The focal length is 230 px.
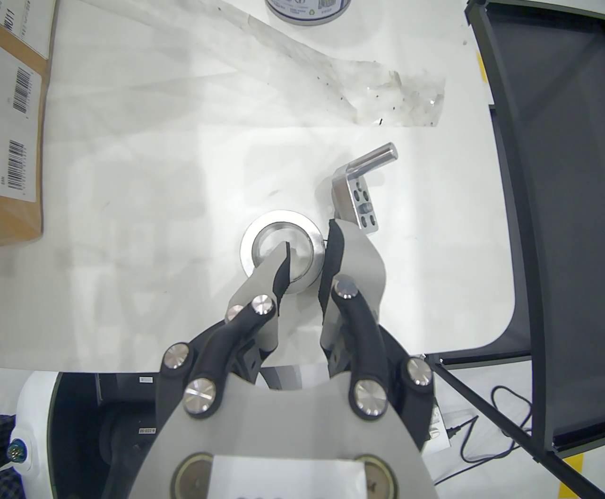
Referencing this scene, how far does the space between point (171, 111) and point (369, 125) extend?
0.134 meters

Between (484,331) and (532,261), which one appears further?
(532,261)

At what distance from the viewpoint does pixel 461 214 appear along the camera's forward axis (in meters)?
0.142

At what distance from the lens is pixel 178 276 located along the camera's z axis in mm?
146

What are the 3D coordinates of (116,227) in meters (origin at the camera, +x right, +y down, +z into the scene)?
(-0.120, -0.009, 0.149)

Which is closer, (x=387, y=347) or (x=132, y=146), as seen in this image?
(x=387, y=347)

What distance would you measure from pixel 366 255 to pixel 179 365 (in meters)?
0.078

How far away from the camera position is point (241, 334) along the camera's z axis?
7.5 cm

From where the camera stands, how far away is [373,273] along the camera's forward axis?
90mm

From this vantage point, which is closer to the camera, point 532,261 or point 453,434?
point 532,261

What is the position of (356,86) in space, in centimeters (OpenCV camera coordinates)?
(4.2, -10.3, 14.6)

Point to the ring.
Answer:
(254, 236)

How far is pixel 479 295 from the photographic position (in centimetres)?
14.0

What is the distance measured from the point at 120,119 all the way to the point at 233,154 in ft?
0.282

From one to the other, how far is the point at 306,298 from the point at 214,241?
0.069 m

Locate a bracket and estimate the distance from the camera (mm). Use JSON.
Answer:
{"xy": [357, 199], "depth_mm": 127}

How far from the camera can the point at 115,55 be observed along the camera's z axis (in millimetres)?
155

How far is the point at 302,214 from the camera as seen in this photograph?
14.5 centimetres

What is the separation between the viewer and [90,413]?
1.472 feet
